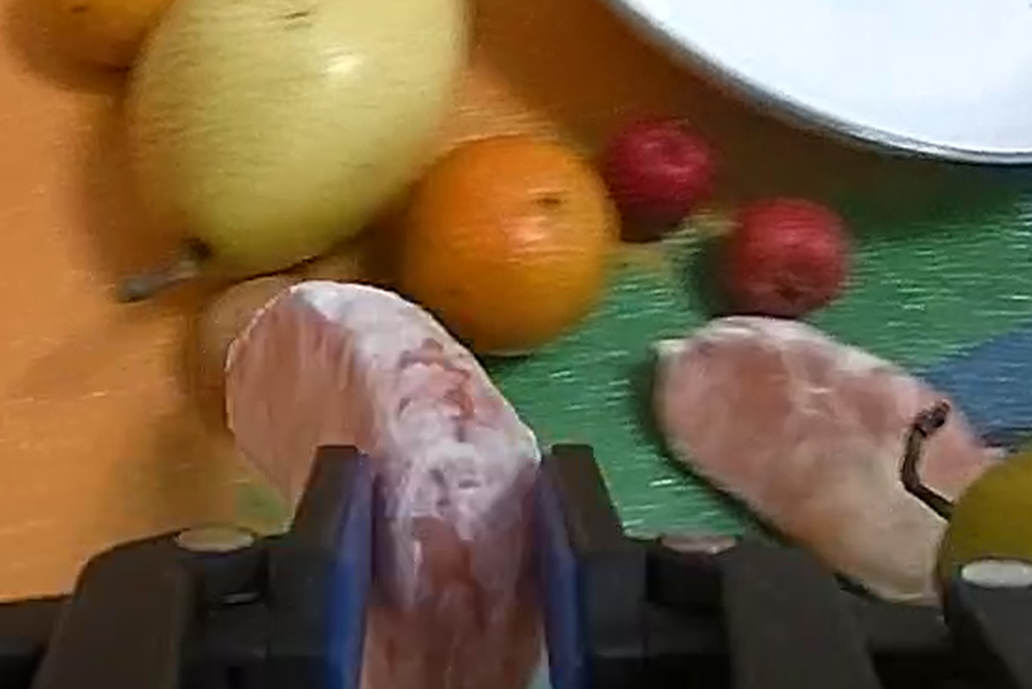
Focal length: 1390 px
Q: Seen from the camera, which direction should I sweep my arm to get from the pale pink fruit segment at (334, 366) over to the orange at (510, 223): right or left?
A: right
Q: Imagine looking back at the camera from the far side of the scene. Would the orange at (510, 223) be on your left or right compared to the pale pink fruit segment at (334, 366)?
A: left
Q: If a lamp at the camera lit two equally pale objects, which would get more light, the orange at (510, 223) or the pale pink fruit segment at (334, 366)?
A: the pale pink fruit segment
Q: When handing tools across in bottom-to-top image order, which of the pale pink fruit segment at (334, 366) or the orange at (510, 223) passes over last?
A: the orange
